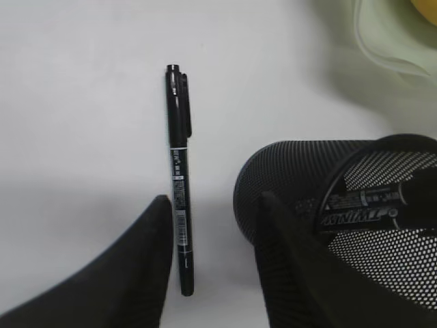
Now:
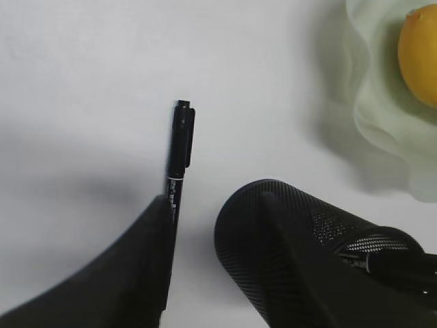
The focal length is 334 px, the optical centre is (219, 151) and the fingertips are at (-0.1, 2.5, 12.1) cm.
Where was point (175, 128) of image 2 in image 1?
[169, 94]
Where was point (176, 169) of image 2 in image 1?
[177, 138]
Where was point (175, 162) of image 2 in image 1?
[174, 130]
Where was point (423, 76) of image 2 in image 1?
out of view
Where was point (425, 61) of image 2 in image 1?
out of view
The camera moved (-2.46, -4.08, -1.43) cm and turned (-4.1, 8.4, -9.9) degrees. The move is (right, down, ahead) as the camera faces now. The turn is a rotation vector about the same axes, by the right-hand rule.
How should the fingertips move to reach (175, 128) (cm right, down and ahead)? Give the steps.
Match in image 1: (169, 94)
Lens distortion: small
Without the rotation = (169, 94) rotated by (4.1, -8.4, 9.9) degrees = (130, 54)
Parallax in y = 54 - 128 = -74 px
Pixels from centre = 54 - 151 = -97 px
Depth = (focal length × move down - pixels from centre × move ahead) / parallax = (334 × (-4.08) - (-97) × (-1.43)) / (-74) = (-1362.72 - 138.71) / (-74) = -1501.43 / (-74) = 20.3 cm
Right of the camera = (x - centre x) × depth / focal length = (175 - 219) × 20.3 / 334 = -2.7 cm
Down from the camera = (y - centre y) × depth / focal length = (128 - 151) × 20.3 / 334 = -1.4 cm
From the fingertips = (right, down, depth) - fingertips = (-2.7, -1.4, 20.3) - (-0.1, 2.5, 12.1) = (-2.6, -3.9, 8.2) cm
Between the fingers? no
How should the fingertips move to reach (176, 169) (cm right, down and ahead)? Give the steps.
Match in image 1: (177, 138)
Lens distortion: small
Without the rotation = (177, 138) rotated by (4.1, -8.4, 9.9) degrees = (131, 102)
Parallax in y = 102 - 169 = -67 px
Pixels from centre = 102 - 151 = -49 px
Depth = (focal length × move down - pixels from centre × move ahead) / parallax = (334 × (-4.08) - (-49) × (-1.43)) / (-67) = (-1362.72 - 70.07) / (-67) = -1432.79 / (-67) = 21.4 cm
Right of the camera = (x - centre x) × depth / focal length = (176 - 219) × 21.4 / 334 = -2.8 cm
Down from the camera = (y - centre y) × depth / focal length = (169 - 151) × 21.4 / 334 = 1.2 cm
From the fingertips = (right, down, depth) - fingertips = (-2.8, 1.2, 21.4) - (-0.1, 2.5, 12.1) = (-2.7, -1.3, 9.3) cm
Between the fingers? no
